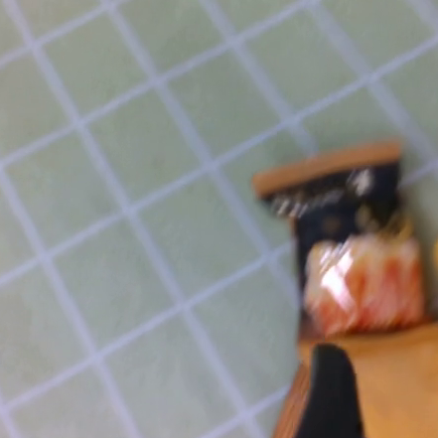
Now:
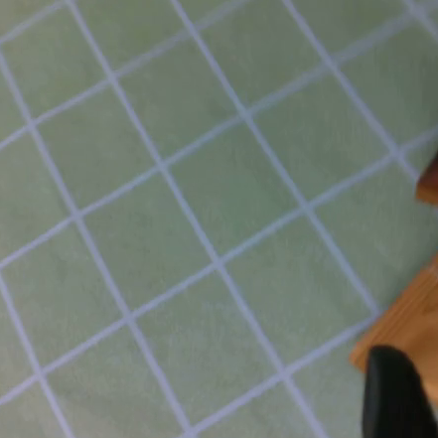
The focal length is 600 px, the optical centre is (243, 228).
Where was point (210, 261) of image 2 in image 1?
[88, 355]
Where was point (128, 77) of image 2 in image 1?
[14, 166]
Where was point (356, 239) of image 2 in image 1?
[227, 338]
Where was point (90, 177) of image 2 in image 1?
out of view
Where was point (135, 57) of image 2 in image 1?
[23, 145]
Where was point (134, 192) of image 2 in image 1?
[14, 283]
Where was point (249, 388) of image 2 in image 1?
out of view
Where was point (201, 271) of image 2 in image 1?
[78, 366]
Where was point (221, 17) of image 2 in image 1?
[111, 112]
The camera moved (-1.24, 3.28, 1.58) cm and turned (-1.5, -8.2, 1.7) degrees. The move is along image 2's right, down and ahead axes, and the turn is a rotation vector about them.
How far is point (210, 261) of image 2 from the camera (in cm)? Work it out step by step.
Same point in image 1: (88, 355)
Lens distortion: small
Without the rotation = (88, 355) rotated by (1.5, 8.2, -1.7) degrees = (181, 339)
Disparity in y = 339 − 261 = 78 px
Pixels from centre = 339 − 228 = 111 px
Depth = (focal length × move down − pixels from centre × move ahead) / disparity = (600 × 3.28 − 111 × 1.58) / 78 = (1968 − 175.38) / 78 = 1792.62 / 78 = 23.0 cm
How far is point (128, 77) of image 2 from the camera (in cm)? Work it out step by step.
Same point in image 1: (14, 166)
Lens distortion: small
Without the rotation = (14, 166) rotated by (1.5, 8.2, -1.7) degrees = (106, 158)
Disparity in y = 158 − 77 = 81 px
Pixels from centre = 158 − 228 = -70 px
Depth = (focal length × move down − pixels from centre × move ahead) / disparity = (600 × 3.28 − (-70) × 1.58) / 81 = (1968 − (-110.6)) / 81 = 2078.6 / 81 = 25.7 cm
